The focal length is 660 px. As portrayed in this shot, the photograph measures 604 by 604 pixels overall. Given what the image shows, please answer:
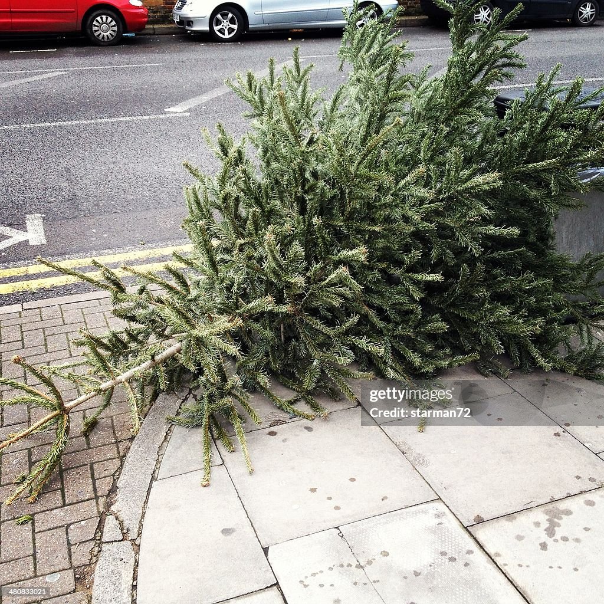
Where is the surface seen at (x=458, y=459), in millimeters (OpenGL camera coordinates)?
(813, -820, -3463)

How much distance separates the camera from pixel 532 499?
3186 mm

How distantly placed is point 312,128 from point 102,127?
585 cm

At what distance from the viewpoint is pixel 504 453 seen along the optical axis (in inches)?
137

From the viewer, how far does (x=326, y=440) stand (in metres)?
3.58

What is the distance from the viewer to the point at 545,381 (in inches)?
161

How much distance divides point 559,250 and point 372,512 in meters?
2.29

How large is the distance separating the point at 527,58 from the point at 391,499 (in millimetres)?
12320

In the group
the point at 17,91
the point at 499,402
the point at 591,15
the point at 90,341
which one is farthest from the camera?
the point at 591,15

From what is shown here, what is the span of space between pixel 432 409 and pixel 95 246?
358 cm

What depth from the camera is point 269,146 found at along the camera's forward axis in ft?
12.8

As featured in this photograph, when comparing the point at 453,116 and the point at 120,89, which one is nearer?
the point at 453,116

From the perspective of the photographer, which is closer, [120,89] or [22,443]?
[22,443]

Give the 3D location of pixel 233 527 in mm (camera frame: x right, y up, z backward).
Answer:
(-315, -1033, -3041)

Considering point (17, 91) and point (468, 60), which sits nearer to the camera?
point (468, 60)

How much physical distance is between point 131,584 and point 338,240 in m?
2.10

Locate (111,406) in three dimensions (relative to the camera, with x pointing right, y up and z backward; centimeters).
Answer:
(-111, -61, -389)

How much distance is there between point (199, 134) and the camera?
8.86 metres

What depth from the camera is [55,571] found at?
2863mm

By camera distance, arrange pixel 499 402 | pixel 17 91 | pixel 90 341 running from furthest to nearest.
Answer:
pixel 17 91 > pixel 499 402 > pixel 90 341

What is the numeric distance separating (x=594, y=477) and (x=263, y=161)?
2.51 m

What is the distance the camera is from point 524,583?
2.76 m

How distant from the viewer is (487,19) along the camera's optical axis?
1628 centimetres
